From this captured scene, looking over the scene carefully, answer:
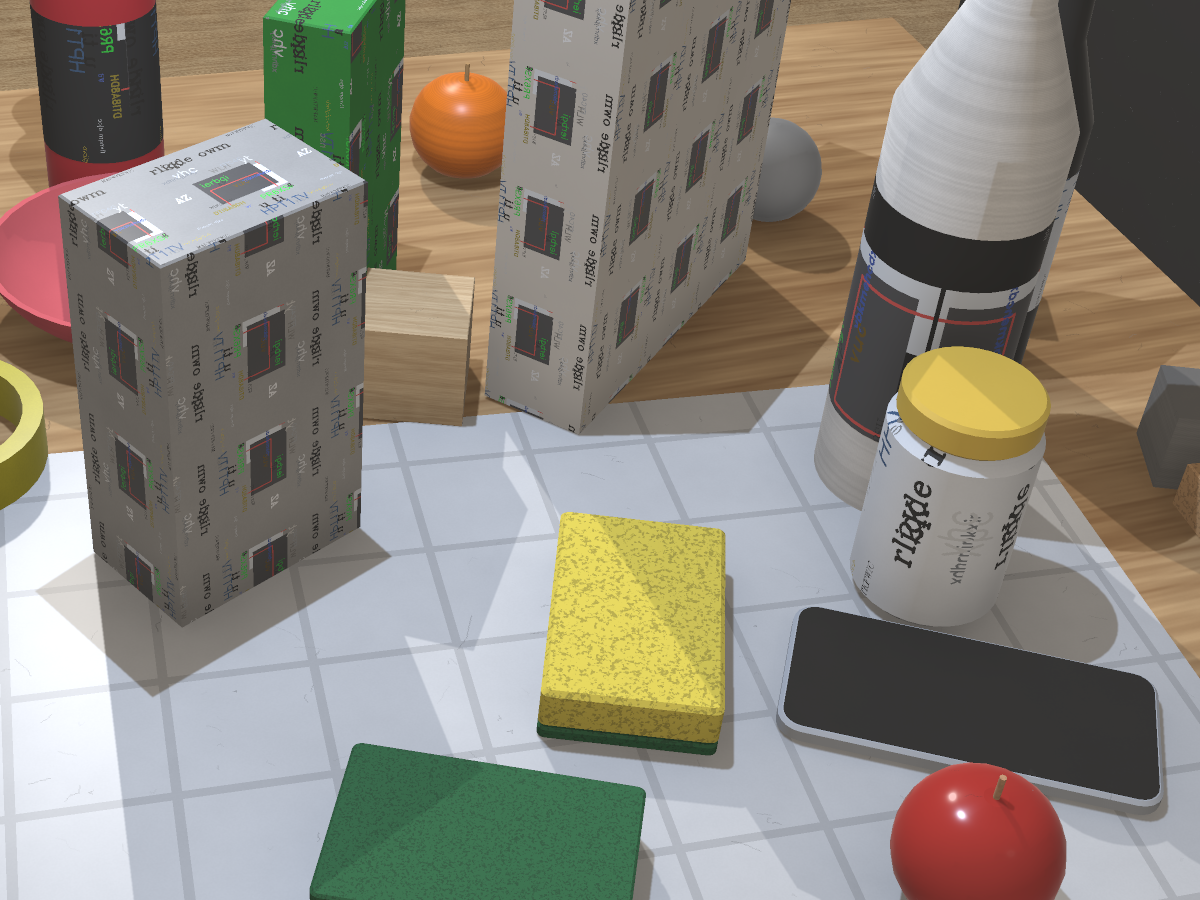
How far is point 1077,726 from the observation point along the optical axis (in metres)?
0.72

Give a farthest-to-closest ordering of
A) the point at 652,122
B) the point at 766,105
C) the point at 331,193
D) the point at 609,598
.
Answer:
1. the point at 766,105
2. the point at 652,122
3. the point at 609,598
4. the point at 331,193

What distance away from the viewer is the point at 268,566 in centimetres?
74.7

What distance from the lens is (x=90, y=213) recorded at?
640mm

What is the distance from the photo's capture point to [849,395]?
802mm

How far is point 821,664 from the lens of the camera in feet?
2.41

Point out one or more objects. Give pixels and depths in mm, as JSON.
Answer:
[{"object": "jar", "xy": [950, 486], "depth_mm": 716}, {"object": "sponge", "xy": [636, 635], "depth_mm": 712}]

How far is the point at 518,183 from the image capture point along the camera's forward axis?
78.6cm

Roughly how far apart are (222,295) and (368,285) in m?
0.19

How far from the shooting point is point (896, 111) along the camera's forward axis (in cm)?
73.0

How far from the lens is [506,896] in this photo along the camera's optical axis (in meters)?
0.61

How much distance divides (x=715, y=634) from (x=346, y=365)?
0.18m

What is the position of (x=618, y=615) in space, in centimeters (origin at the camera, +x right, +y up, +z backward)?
(0.7, -6.5, -72.0)

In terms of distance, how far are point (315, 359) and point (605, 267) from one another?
152 mm

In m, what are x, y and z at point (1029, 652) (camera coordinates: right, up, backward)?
(0.177, -0.084, -0.752)

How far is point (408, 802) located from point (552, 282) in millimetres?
265

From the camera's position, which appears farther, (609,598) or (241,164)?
(609,598)

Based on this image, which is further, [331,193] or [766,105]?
[766,105]
